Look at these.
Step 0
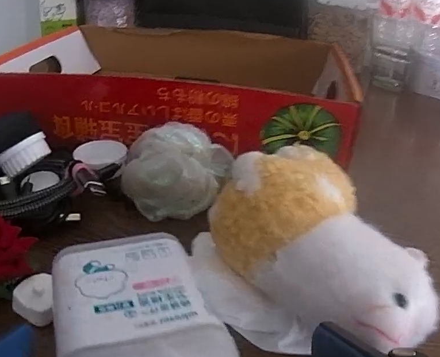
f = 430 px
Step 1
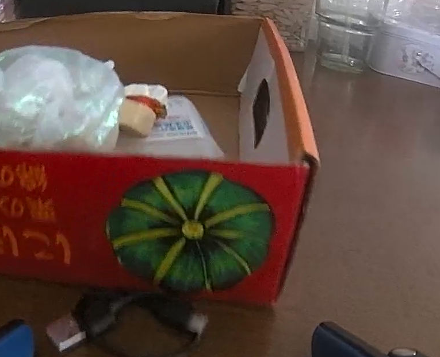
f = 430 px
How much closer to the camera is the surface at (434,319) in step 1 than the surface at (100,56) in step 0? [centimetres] 36.7 cm.
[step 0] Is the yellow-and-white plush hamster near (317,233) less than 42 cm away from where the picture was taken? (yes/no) Yes.
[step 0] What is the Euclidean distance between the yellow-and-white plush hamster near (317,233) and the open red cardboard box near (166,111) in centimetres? About 17.6 cm.
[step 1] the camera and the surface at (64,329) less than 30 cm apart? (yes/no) Yes.
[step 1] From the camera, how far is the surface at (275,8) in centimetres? About 48.6 cm.
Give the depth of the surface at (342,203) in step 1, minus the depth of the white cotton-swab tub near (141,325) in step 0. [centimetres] 10.2 cm.
